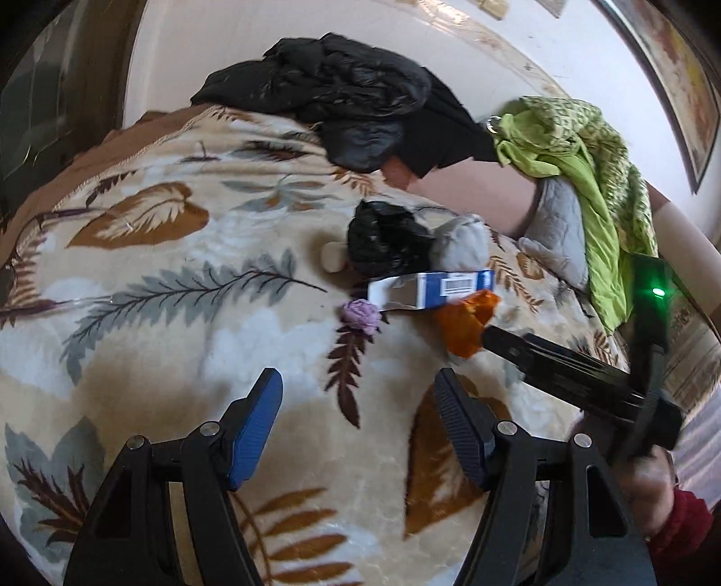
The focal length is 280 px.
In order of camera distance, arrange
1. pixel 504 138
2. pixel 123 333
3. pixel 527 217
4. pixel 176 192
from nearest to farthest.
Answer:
pixel 123 333, pixel 176 192, pixel 504 138, pixel 527 217

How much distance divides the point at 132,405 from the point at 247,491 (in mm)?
87

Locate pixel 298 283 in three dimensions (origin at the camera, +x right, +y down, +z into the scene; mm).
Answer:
(-54, -15, 245)

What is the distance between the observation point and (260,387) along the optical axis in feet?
0.330

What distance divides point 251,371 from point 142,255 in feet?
0.502

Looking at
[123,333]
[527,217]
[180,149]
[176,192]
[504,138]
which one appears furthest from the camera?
[527,217]

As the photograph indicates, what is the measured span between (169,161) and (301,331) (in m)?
0.330

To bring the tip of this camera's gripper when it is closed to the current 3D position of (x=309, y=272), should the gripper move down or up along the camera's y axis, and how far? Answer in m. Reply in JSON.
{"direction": "up", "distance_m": 0.061}

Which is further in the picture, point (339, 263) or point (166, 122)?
point (166, 122)

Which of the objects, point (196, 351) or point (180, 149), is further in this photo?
point (180, 149)

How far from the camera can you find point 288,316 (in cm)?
21.9

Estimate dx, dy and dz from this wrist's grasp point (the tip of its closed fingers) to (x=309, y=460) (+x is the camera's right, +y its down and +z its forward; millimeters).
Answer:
(-30, 63, 17)

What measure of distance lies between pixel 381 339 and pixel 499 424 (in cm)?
17.6

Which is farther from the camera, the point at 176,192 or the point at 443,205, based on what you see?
the point at 443,205

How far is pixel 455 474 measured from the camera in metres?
0.173

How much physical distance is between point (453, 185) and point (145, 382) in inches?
27.51

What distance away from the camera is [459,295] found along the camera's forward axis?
269 mm

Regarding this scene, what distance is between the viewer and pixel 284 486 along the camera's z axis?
0.130 meters

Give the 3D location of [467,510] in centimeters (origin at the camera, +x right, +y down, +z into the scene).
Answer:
(8.1, 15.8, 15.2)

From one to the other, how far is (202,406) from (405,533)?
15.4cm

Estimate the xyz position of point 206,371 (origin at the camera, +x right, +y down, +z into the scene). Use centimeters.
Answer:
(-10.0, 4.6, 15.8)

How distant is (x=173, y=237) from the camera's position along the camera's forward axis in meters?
0.220

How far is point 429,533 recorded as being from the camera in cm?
13.4

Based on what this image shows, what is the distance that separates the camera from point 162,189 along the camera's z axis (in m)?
0.244

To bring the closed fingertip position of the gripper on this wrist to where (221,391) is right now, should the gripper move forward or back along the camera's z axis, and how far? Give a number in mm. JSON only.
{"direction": "forward", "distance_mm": 24}

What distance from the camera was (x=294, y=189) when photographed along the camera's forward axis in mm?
370

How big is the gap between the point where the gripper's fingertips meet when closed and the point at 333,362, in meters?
0.081
